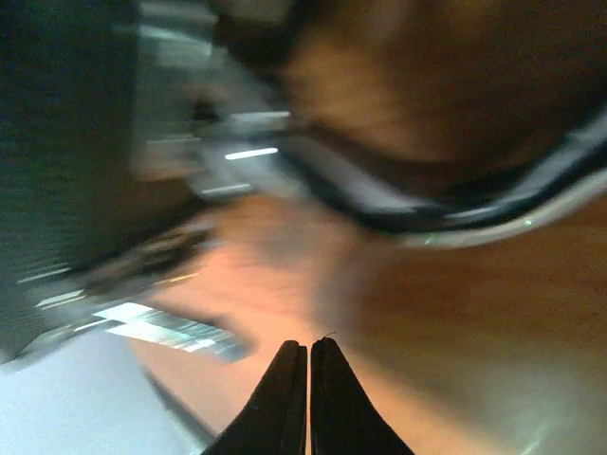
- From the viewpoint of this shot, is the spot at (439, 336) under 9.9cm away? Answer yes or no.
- yes
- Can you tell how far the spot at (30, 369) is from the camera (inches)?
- about 15.4in
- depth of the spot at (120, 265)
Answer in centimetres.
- about 7.6cm
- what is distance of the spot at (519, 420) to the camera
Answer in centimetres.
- about 6.5cm
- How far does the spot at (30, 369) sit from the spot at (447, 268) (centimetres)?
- about 47.9cm
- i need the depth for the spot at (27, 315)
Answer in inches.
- about 2.9in
